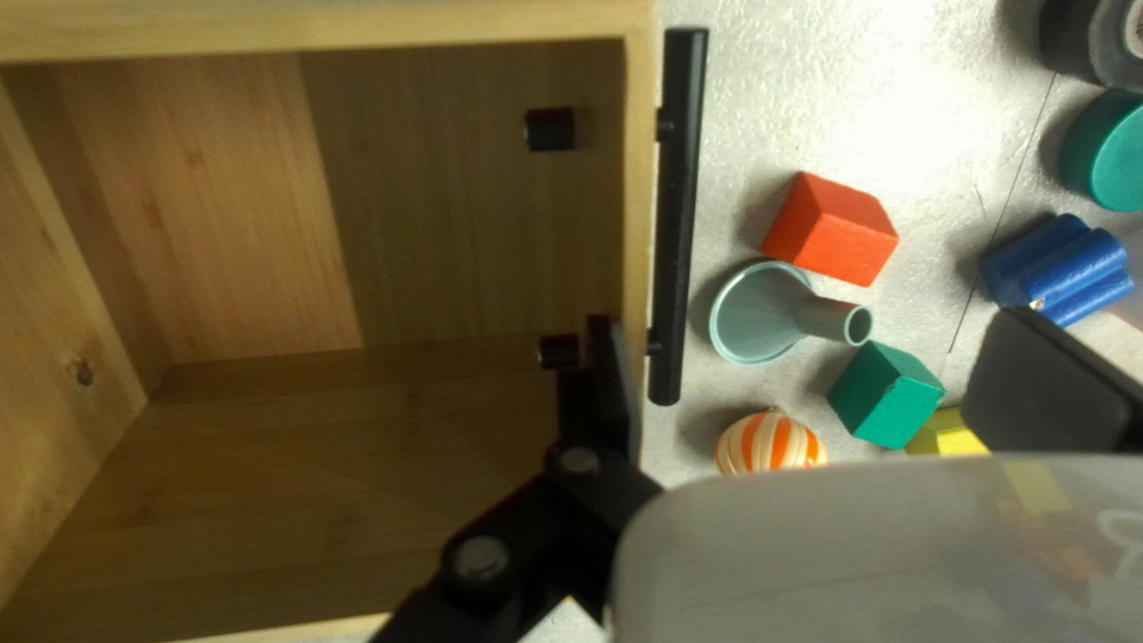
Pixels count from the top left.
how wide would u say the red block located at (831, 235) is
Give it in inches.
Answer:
about 1.9 in
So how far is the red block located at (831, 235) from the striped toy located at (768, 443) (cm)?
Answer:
about 10.6 cm
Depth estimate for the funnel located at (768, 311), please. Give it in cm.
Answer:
about 29.4 cm
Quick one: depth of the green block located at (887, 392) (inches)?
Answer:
about 12.0 in
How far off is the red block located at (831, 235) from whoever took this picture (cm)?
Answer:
about 25.9 cm
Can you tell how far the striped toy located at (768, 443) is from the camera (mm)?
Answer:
about 308 mm
